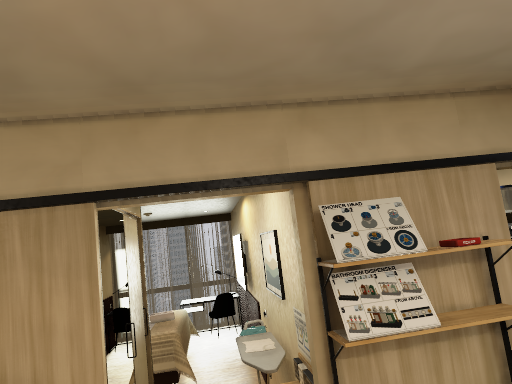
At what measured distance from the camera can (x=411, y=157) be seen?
6.532 ft

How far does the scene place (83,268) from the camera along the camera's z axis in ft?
5.369

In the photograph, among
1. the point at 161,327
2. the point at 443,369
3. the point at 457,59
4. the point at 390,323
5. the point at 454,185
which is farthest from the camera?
the point at 161,327

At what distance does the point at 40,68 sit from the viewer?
1.314 meters

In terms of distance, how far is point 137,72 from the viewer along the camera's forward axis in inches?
56.16

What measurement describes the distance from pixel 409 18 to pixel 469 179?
105.7cm

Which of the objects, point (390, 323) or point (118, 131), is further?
point (118, 131)

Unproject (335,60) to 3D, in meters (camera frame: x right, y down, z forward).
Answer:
(0.333, -0.551, 1.525)

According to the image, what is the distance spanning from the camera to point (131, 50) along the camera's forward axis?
1269mm

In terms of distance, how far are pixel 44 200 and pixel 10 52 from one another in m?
0.687

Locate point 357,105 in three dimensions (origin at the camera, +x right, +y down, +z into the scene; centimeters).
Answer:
(55.7, -47.4, 199.5)

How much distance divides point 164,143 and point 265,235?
1966mm

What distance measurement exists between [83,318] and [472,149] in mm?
2179

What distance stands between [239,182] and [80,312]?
92.0cm

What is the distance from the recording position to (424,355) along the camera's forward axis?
5.837 feet

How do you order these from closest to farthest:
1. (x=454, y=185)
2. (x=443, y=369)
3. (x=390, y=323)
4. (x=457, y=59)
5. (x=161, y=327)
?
(x=390, y=323)
(x=457, y=59)
(x=443, y=369)
(x=454, y=185)
(x=161, y=327)

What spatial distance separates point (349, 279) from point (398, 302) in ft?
0.751

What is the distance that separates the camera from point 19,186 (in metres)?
1.707

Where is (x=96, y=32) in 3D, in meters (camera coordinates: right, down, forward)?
(-0.502, -0.502, 1.145)

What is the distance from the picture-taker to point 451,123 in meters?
2.054

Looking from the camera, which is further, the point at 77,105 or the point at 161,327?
the point at 161,327

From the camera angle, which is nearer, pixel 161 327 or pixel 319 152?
pixel 319 152

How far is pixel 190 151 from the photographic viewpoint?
183.7 cm
